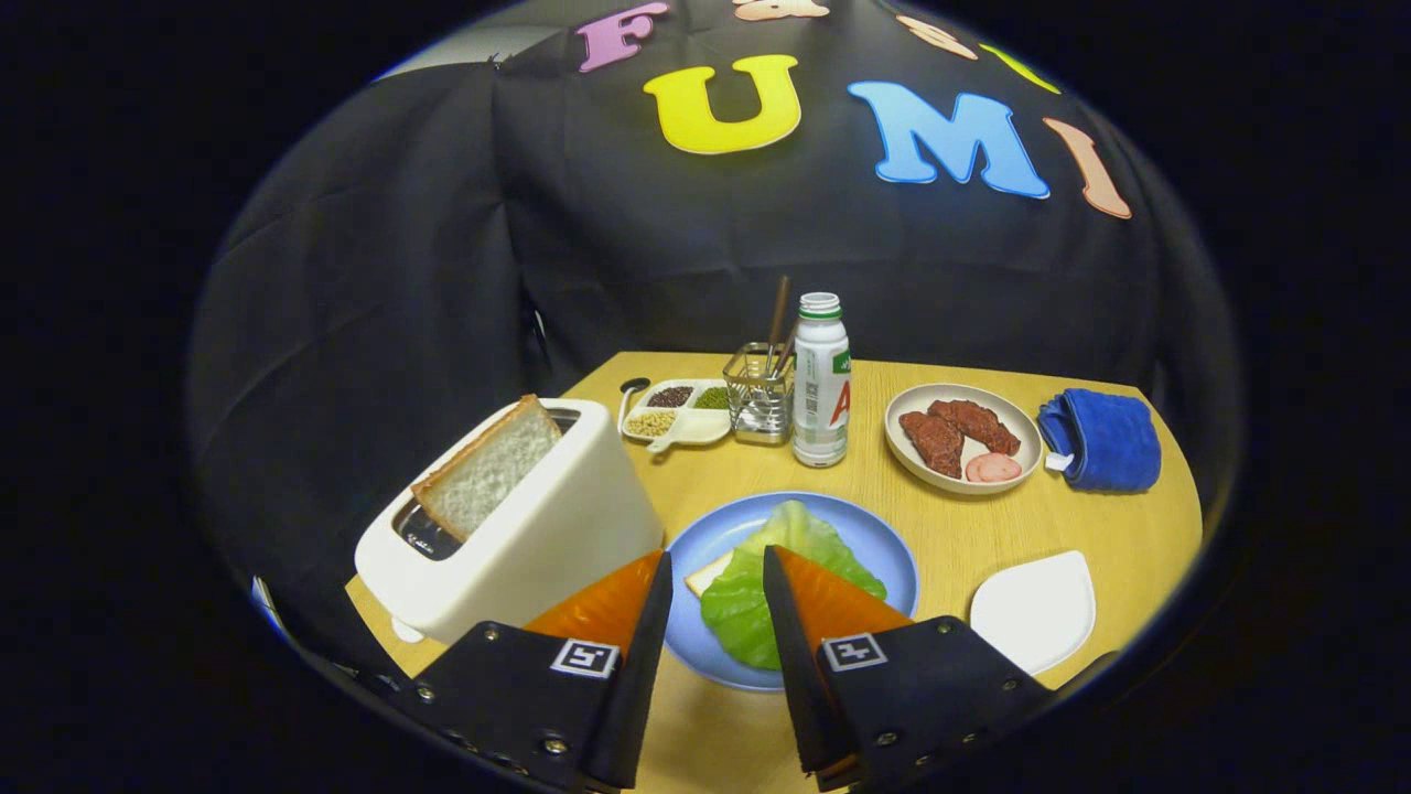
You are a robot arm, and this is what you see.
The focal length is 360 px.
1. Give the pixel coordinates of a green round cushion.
I don't see a green round cushion.
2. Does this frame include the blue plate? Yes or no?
yes
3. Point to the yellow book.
No yellow book in view, so I can't say.
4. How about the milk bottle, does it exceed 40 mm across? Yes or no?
yes
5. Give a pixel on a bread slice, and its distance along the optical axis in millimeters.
(487, 469), 184 mm
